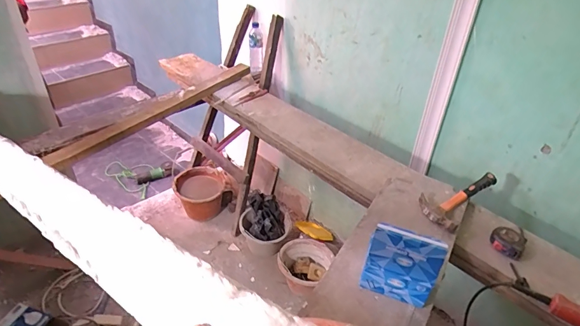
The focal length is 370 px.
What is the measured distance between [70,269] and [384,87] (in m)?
1.619

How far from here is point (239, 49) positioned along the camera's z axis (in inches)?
75.35

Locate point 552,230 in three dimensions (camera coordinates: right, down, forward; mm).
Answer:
(811, 207, 1136)

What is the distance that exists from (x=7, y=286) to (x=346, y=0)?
1893mm

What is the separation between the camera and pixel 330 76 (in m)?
1.564

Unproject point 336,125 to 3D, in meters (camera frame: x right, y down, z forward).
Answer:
(0.205, -0.166, 1.617)

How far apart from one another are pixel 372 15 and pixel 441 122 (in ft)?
1.467

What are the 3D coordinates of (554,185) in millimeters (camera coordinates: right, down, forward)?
(788, 67, 1099)

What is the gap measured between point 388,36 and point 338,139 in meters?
0.418

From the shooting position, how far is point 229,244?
1933 millimetres

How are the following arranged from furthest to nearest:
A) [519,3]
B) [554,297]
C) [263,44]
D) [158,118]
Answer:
[263,44], [158,118], [519,3], [554,297]

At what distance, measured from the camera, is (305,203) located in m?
2.038

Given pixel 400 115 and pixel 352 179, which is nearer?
pixel 352 179

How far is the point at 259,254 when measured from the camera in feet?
6.126

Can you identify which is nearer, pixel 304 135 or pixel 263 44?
pixel 304 135

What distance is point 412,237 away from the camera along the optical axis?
2.117 ft

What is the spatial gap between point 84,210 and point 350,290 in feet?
1.683

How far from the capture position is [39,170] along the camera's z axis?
0.520m

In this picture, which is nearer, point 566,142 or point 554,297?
point 554,297

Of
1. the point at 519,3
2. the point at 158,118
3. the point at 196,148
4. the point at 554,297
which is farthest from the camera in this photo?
the point at 196,148

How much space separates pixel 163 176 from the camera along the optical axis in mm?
2516

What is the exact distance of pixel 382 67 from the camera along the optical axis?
1.363m

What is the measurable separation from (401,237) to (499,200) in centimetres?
76.1
